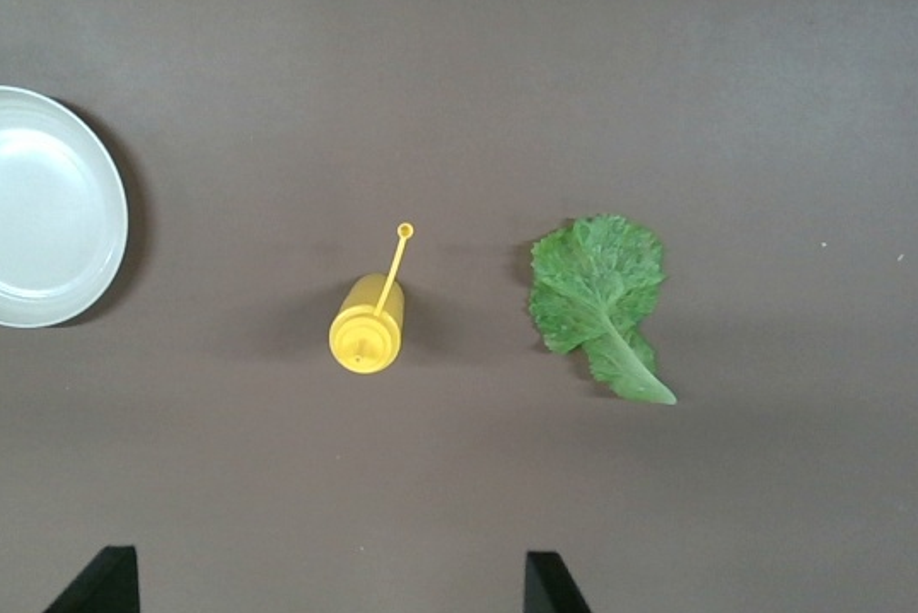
Input: To decrease the gap between the green lettuce leaf and the yellow squeeze bottle @ (364, 338) by moving only the green lettuce leaf, do I sweep it left or right in the image?
Output: left
Input: If this photo were rotated 180 degrees, which side of the green lettuce leaf would the yellow squeeze bottle @ (364, 338) be on: left or right?
Output: right
